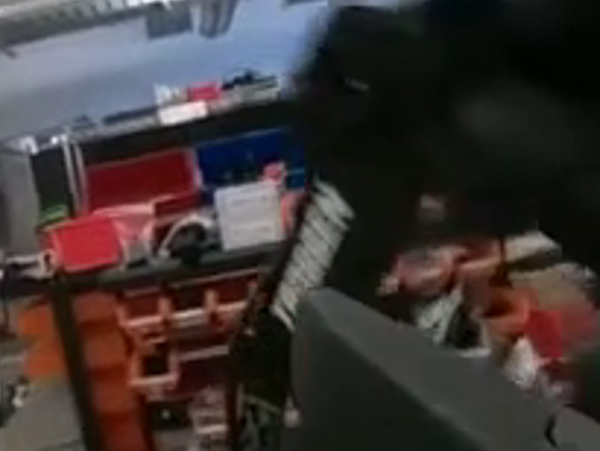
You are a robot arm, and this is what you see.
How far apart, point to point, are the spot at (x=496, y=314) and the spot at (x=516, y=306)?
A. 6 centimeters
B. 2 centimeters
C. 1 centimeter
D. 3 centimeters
A
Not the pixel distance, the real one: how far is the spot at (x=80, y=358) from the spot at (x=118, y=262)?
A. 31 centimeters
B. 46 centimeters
A
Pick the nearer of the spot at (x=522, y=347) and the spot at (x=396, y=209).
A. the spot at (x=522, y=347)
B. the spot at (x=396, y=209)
B
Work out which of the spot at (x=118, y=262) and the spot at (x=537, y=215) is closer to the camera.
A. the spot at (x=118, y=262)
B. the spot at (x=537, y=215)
B
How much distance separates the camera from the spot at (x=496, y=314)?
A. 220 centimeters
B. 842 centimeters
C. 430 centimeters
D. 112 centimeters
A
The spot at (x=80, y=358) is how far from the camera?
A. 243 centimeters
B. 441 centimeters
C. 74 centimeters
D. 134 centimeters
A
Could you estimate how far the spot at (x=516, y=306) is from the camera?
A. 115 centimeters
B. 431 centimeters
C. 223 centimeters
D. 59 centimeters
C
